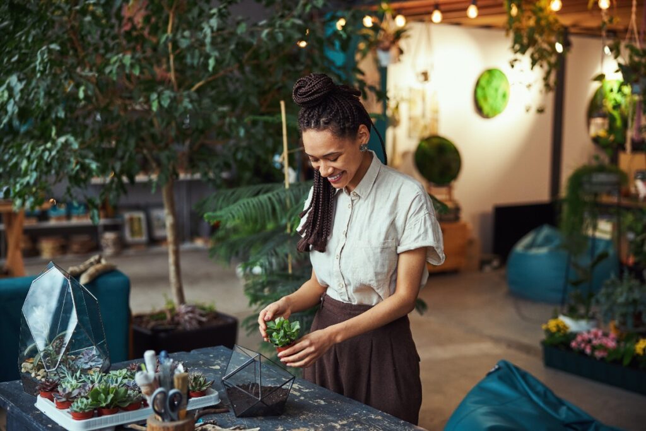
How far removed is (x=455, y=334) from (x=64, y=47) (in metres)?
3.56

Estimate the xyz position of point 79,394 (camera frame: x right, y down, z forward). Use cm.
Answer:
(-61, 45, 189)

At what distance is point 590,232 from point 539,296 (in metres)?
0.72

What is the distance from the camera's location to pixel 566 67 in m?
9.34

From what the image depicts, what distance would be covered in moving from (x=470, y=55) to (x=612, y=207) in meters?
2.25

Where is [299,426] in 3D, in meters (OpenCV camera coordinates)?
(-0.06, 0.52, 1.88)

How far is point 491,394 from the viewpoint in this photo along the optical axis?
3.48 m

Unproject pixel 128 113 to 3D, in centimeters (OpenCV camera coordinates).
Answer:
(-101, -52, 392)

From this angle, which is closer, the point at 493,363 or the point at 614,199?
the point at 493,363

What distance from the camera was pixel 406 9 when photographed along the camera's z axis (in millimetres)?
7219

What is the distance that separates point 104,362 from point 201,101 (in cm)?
187

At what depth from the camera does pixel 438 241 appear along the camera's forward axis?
2.08 m

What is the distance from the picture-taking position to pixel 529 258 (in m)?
6.84

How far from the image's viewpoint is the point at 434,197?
350cm

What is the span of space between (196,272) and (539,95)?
446 centimetres

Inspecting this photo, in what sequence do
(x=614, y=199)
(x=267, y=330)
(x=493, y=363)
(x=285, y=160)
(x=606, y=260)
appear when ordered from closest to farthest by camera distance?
1. (x=267, y=330)
2. (x=285, y=160)
3. (x=493, y=363)
4. (x=606, y=260)
5. (x=614, y=199)

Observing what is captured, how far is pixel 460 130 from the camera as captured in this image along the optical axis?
828cm

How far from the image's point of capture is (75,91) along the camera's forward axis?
3826 mm

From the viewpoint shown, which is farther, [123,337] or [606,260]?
[606,260]

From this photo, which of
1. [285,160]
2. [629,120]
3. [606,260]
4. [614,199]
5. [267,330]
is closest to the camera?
[267,330]

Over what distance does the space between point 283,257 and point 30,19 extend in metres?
1.53

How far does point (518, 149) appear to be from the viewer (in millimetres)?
8930

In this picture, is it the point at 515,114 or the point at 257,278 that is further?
the point at 515,114
